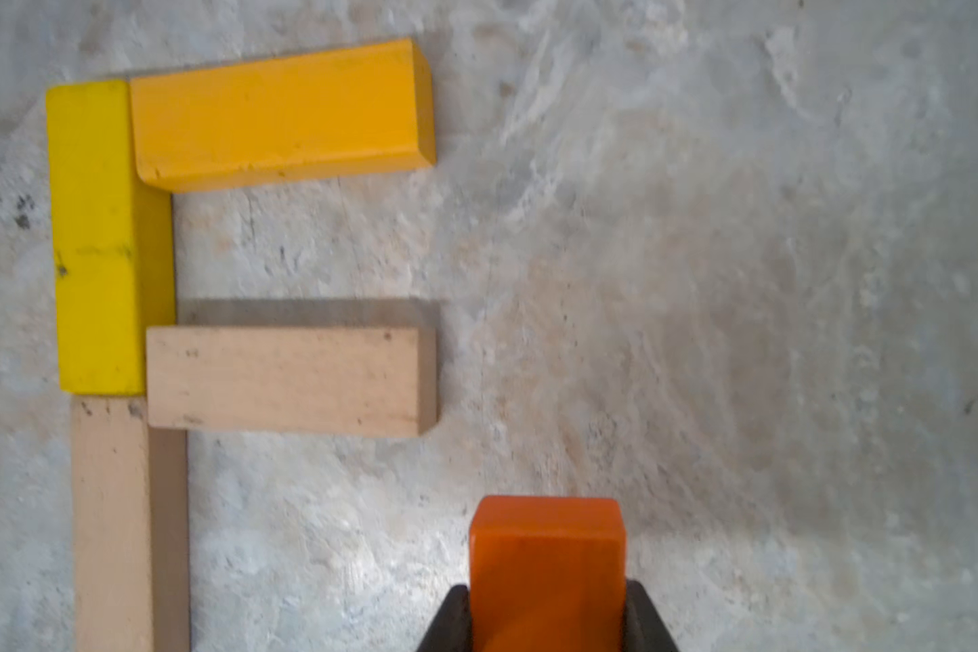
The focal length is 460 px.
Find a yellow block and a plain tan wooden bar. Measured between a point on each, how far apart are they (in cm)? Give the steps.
Yellow block: at (325, 114), depth ≈ 13.3 cm
Plain tan wooden bar: at (230, 379), depth ≈ 14.1 cm
Offset in the image plane ≈ 8.0 cm
Depth offset = 14.1 − 13.3 = 0.8 cm
Total distance = √(offset in the image plane² + depth offset²) = √(8.0² + 0.8²) = 8.0 cm
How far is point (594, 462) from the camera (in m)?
0.143
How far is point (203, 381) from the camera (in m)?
0.143
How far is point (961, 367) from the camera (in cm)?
13.0
